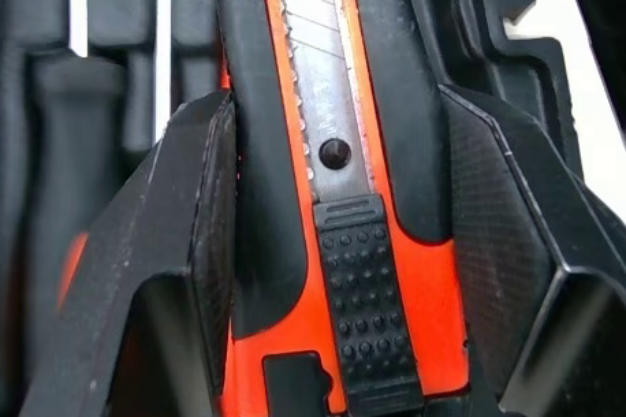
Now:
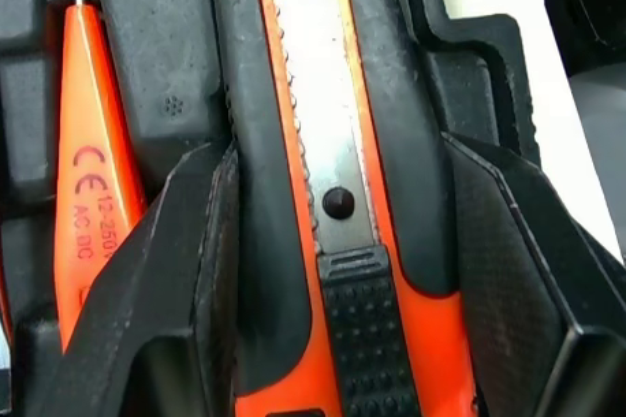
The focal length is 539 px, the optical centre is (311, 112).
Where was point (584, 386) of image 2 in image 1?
on the gripper
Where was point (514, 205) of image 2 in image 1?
on the gripper
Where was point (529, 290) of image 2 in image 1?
on the gripper
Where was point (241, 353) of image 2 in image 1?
on the gripper
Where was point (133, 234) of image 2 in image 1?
on the gripper
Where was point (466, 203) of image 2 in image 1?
on the gripper
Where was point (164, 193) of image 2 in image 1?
on the gripper
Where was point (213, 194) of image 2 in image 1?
on the gripper
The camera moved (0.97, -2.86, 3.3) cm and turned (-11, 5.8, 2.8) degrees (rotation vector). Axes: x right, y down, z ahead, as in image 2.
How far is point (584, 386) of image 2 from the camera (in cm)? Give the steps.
Same point in image 1: it moves with the camera, so can't triangulate
Depth ≈ 5.8 cm
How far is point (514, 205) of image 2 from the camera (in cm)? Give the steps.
Same point in image 1: it moves with the camera, so can't triangulate
Depth ≈ 7.0 cm
